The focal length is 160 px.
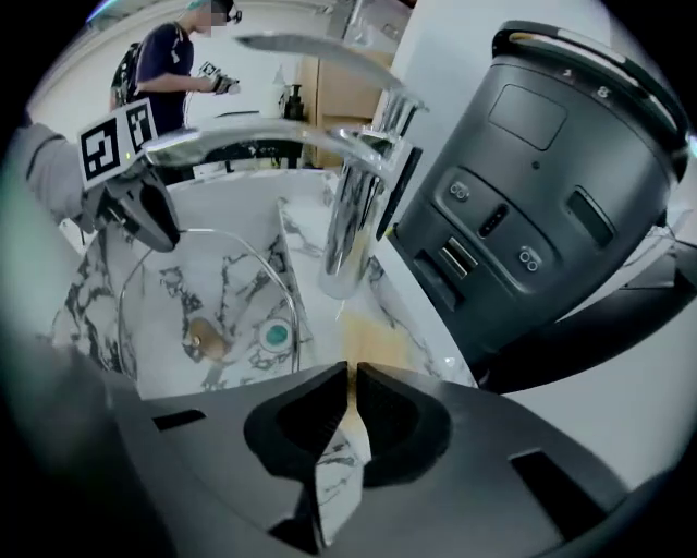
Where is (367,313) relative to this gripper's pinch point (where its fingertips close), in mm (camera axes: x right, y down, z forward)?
(24, -18, 71)

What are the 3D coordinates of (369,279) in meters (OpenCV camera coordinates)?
(0.021, -0.003, 0.192)

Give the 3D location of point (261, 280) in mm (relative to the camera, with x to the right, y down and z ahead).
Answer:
(-182, -2, 306)

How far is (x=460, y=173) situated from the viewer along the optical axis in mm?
341

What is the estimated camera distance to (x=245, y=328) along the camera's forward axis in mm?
245

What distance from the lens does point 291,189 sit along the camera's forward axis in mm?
261

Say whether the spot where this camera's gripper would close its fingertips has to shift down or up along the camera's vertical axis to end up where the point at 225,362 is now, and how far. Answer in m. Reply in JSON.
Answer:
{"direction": "down", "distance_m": 0.073}

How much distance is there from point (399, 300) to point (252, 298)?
264 mm

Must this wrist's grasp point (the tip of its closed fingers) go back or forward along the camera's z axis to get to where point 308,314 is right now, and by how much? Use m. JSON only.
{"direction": "forward", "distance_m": 0.053}

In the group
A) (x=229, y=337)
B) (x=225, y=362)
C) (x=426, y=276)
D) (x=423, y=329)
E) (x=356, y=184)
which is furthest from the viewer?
(x=426, y=276)

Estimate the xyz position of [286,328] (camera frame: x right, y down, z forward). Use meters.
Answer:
(-0.114, 0.081, 0.268)

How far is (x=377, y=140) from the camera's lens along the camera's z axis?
0.231 feet

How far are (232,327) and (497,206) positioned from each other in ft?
1.950

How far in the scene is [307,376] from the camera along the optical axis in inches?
3.32

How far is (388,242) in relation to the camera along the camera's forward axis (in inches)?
7.65

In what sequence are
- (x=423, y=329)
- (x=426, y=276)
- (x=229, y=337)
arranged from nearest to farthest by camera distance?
(x=423, y=329) → (x=229, y=337) → (x=426, y=276)

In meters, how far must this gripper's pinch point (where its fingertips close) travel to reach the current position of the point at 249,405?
0.067

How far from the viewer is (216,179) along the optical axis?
19.2cm

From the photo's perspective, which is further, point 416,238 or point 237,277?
point 416,238

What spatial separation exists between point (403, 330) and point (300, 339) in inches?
7.20

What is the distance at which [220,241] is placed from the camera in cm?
27.5

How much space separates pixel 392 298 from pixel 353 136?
0.457 ft

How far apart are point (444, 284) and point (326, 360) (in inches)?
17.72

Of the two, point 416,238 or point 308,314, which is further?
point 416,238

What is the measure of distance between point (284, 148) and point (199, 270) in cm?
57.6

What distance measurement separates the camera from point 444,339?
0.445ft

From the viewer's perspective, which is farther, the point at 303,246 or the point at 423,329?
the point at 303,246
